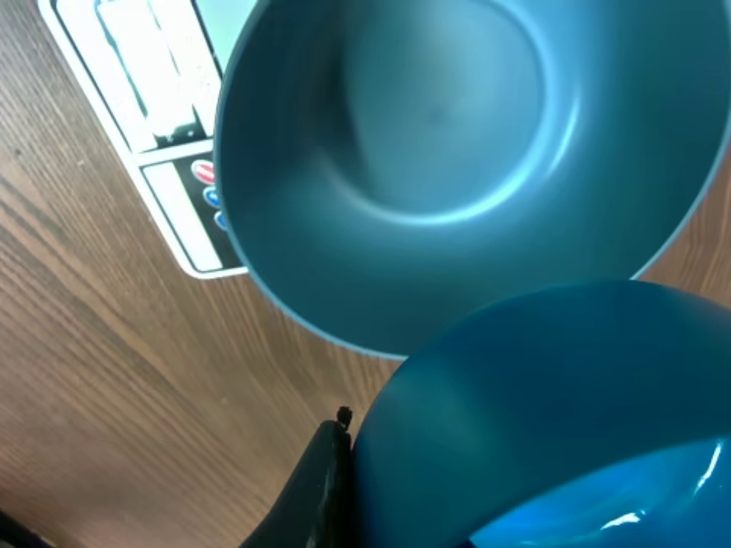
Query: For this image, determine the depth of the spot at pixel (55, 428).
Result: 36 cm.
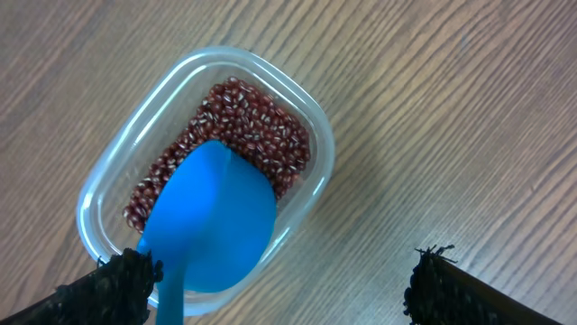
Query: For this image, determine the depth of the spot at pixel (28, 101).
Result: 24 cm.
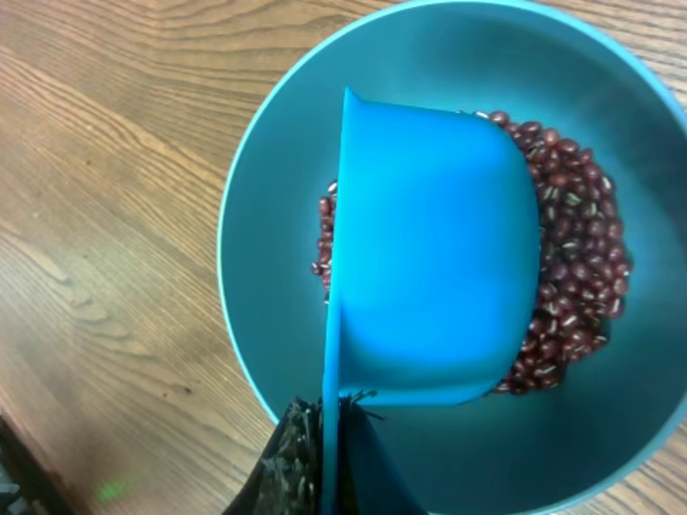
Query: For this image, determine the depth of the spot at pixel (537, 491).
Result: 14 cm.
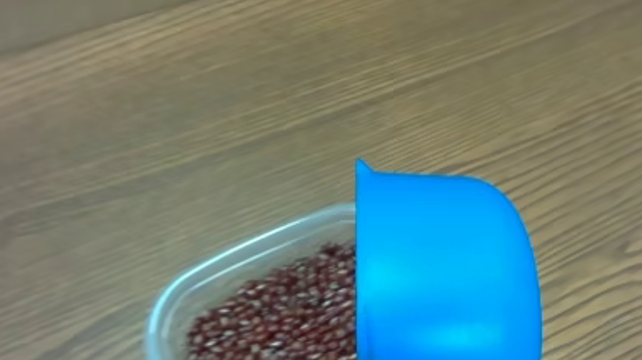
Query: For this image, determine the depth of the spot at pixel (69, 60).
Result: 48 cm.
